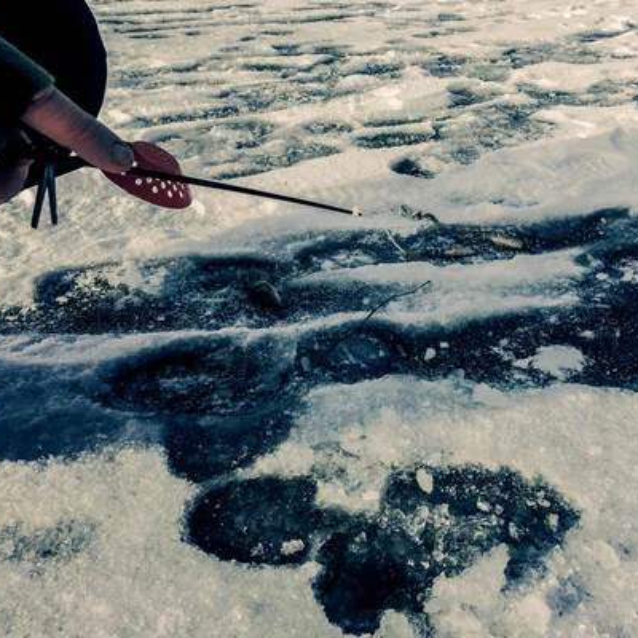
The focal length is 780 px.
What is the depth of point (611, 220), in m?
0.745
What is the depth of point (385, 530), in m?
0.448
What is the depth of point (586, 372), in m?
0.559
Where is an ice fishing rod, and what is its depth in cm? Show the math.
Pixel: (145, 181)
Opposite edges: (24, 155), (356, 206)
Size in pixels = √((356 − 24)² + (206 − 155)²) = 336 px
Actual size ≈ 23.0 cm
Depth = focal length × actual size / size in pixels = 780 × 23.0 / 336 = 53.4 cm
